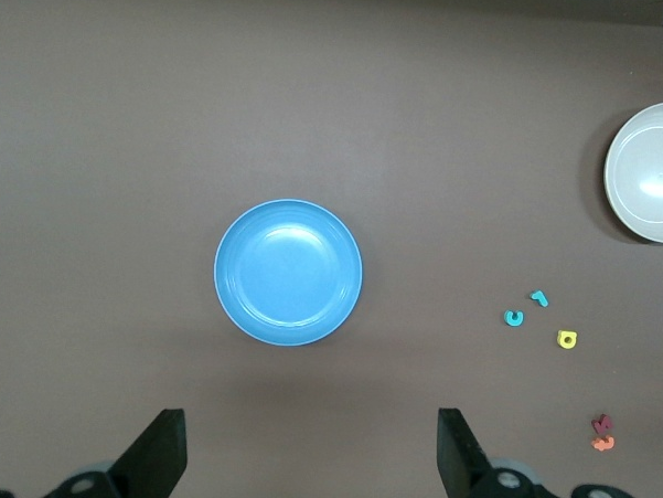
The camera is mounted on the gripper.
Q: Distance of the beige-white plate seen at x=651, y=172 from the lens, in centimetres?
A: It's about 61.0cm away.
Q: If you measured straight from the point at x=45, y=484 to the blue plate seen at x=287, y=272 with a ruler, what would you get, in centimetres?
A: Just about 45.2cm.
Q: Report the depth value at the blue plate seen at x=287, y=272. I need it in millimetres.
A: I'd say 593mm.
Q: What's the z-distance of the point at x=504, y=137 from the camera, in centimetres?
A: The point at x=504, y=137 sits about 60.4cm away.
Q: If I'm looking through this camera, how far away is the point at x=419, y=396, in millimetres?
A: About 612mm.
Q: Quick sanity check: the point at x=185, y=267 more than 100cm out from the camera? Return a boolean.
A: False
